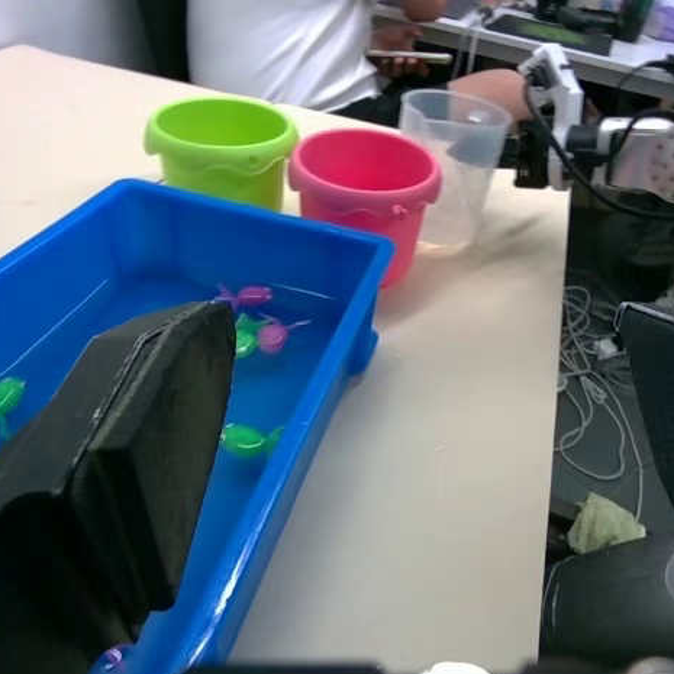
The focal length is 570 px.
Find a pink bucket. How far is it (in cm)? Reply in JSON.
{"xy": [367, 170], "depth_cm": 46.7}
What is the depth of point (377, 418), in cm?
35.7
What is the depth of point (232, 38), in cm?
94.4
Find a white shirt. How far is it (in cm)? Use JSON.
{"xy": [287, 51], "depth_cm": 95.4}
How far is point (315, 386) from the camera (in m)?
0.255
